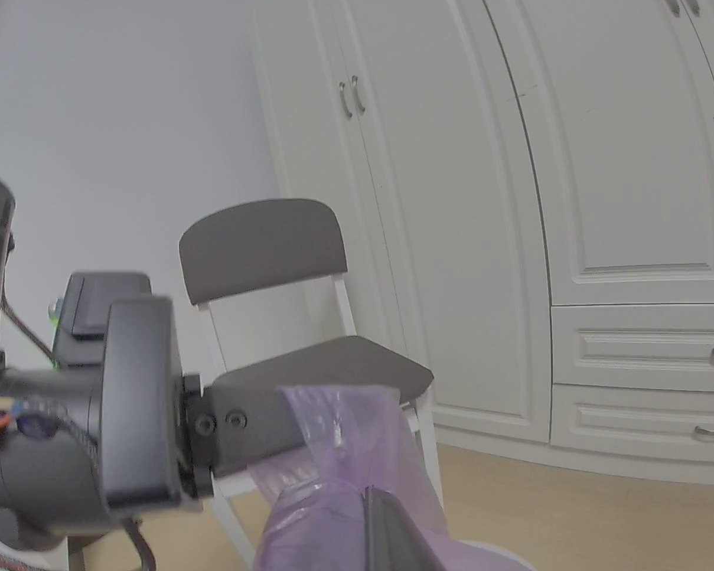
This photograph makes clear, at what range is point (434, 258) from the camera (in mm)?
754

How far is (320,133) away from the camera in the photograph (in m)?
0.895

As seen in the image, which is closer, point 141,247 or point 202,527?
point 202,527

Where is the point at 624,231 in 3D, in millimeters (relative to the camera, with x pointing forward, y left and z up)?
(471, -504, 121)

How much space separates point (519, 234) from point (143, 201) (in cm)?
110.0

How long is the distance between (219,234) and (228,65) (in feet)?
3.013

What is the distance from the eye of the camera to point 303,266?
72.3cm

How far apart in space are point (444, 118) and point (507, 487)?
90.5 cm

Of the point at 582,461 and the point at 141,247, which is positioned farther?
the point at 141,247

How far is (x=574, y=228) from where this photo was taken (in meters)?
0.534

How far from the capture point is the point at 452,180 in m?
0.680

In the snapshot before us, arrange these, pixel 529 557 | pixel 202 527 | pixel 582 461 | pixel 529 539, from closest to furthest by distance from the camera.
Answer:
pixel 529 557 → pixel 529 539 → pixel 582 461 → pixel 202 527

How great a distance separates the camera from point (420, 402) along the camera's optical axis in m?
0.434

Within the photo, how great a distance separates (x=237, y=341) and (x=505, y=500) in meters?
1.028

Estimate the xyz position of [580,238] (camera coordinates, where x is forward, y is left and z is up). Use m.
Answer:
(0.530, -0.440, 0.106)

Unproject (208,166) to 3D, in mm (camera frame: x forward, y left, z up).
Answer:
(1051, 541, 453)

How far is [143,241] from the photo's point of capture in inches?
35.09

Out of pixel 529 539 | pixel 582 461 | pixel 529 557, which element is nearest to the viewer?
pixel 529 557

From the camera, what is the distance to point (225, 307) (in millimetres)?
1090

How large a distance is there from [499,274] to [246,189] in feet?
3.172

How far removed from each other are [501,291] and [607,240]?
250 mm

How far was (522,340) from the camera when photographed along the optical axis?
646 mm

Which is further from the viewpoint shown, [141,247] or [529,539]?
[141,247]
